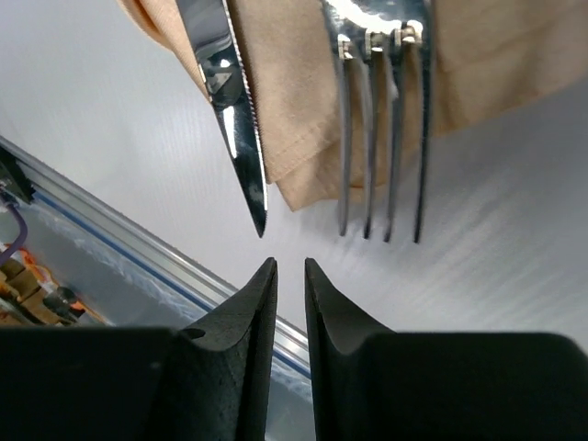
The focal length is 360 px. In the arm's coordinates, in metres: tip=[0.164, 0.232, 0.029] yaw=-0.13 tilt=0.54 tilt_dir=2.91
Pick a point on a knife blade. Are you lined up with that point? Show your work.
Knife blade: at (234, 101)
Spot straight below the gripper: (311, 232)
Offset right in the image ~ -0.014 m
Offset up in the image ~ 0.072 m
Image right, in the arm's axes = (cos(yaw), sin(yaw)) = (cos(-0.13), sin(-0.13)) = (0.992, -0.130)
Image up, in the arm's axes = (-sin(yaw), cos(yaw)) = (0.130, 0.992)
Move = offset right * image right + offset up * image up = -0.014 * (0.992, -0.130) + 0.072 * (0.130, 0.992) = (-0.005, 0.073) m
Goal = tip + move = (0.164, 0.232) + (-0.005, 0.073) = (0.159, 0.305) m
Distance to move = sqrt((-0.005)**2 + 0.073**2) = 0.073 m
Lined up (within 0.02 m)? 0.073 >= 0.02, so no
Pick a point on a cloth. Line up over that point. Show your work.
Cloth: at (294, 101)
Spot straight below the gripper: (311, 232)
Offset right in the image ~ 0.002 m
Offset up in the image ~ 0.074 m
Image right, in the arm's axes = (cos(yaw), sin(yaw)) = (cos(-0.13), sin(-0.13)) = (0.992, -0.130)
Image up, in the arm's axes = (-sin(yaw), cos(yaw)) = (0.130, 0.992)
Move = offset right * image right + offset up * image up = 0.002 * (0.992, -0.130) + 0.074 * (0.130, 0.992) = (0.012, 0.073) m
Goal = tip + move = (0.164, 0.232) + (0.012, 0.073) = (0.176, 0.305) m
Distance to move = sqrt(0.012**2 + 0.073**2) = 0.074 m
Lined up before moving (within 0.02 m)? 0.074 >= 0.02, so no
